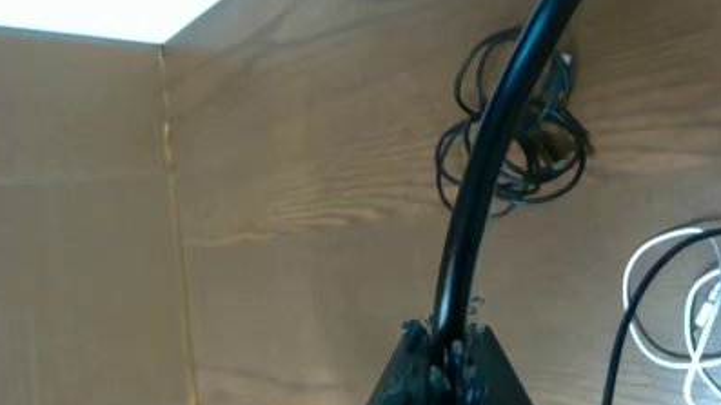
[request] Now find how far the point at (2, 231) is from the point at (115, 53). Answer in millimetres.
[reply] 318 mm
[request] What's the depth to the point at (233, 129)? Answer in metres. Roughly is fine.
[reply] 0.86 m
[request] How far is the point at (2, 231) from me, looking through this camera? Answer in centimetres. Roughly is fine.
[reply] 89 cm
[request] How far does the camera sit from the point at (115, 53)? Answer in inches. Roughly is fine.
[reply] 39 in
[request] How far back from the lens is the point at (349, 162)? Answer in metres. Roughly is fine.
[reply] 0.67 m
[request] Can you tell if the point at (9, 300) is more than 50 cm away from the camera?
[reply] yes
